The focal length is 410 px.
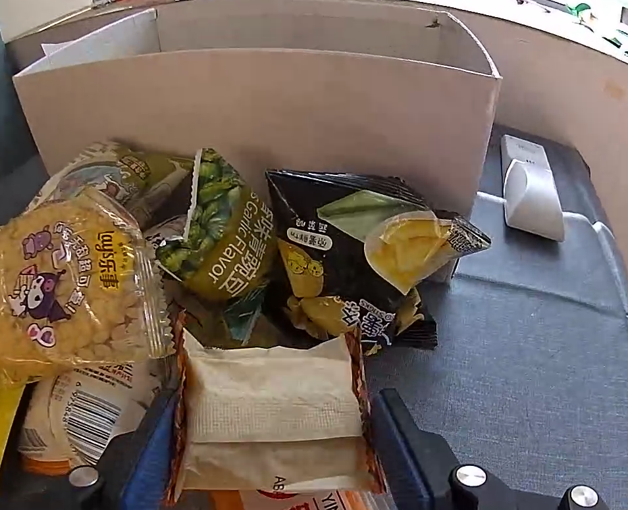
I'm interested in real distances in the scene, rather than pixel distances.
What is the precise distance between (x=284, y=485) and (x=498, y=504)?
0.065 m

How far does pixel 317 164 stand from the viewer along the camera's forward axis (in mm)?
202

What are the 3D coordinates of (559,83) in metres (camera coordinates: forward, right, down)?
(0.350, 0.267, -0.189)

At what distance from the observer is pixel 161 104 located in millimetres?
197

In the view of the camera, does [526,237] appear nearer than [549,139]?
Yes

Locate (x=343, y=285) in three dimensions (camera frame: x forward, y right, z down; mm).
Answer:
(154, 11, 12)

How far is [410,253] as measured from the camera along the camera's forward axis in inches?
5.96

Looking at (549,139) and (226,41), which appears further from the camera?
(549,139)

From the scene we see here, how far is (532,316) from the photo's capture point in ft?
0.680

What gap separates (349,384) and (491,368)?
0.326ft

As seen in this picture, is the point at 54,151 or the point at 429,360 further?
the point at 54,151

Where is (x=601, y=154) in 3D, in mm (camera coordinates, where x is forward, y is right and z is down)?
(377, 337, -124)

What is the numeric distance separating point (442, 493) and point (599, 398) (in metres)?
0.161

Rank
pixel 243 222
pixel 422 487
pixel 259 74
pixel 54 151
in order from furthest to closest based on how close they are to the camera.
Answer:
pixel 54 151 → pixel 259 74 → pixel 243 222 → pixel 422 487

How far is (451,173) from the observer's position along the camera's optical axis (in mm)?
183

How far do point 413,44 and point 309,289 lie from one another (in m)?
0.271

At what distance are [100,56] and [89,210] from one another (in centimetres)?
23.2

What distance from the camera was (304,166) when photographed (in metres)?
0.205

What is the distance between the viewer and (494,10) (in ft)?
1.241

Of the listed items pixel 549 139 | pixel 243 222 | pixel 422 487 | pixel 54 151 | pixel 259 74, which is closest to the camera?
pixel 422 487

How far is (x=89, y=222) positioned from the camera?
143 mm

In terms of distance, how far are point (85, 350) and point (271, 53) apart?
0.144 metres

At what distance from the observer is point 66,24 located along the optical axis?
46.2 centimetres
